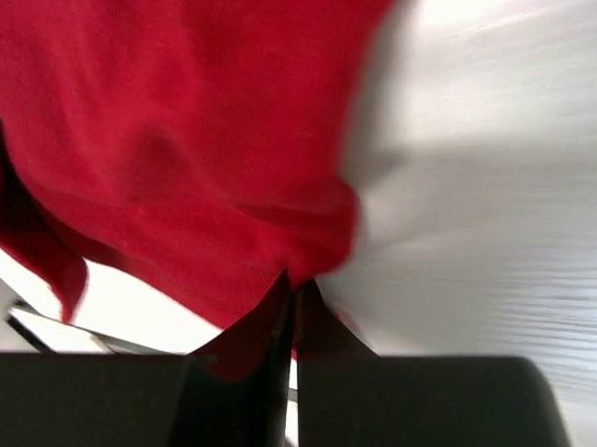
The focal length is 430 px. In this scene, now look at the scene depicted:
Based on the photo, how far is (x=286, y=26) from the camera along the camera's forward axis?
9.2 cm

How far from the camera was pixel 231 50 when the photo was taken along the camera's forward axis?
103 mm

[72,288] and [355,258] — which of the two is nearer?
[355,258]

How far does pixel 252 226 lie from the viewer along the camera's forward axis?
0.13 metres

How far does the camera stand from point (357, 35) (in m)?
0.08

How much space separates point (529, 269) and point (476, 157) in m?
0.03

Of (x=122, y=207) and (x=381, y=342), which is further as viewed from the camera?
(x=122, y=207)

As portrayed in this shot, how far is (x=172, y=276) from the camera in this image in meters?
0.18

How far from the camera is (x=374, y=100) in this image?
0.09m

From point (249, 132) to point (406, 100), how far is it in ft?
0.14

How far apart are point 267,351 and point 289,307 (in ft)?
0.10

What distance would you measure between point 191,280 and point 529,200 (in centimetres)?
13.0

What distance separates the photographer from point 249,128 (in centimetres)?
11.2

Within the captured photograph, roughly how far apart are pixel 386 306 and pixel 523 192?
5.8 centimetres

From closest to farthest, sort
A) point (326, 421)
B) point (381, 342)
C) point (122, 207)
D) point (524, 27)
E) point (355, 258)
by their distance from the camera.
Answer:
point (326, 421) → point (524, 27) → point (355, 258) → point (381, 342) → point (122, 207)

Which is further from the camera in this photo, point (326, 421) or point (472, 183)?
point (472, 183)

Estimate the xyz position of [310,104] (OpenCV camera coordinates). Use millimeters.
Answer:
(3, -27, 99)

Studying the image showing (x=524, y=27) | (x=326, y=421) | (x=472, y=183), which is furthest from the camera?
(x=472, y=183)

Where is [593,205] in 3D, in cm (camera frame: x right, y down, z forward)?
(5.7, -0.3, 8.0)

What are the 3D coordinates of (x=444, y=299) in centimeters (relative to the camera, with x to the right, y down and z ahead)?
(4.0, 2.1, 11.6)

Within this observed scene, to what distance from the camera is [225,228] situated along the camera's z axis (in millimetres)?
143

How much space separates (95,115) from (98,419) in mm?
134

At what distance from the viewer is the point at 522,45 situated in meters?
0.07
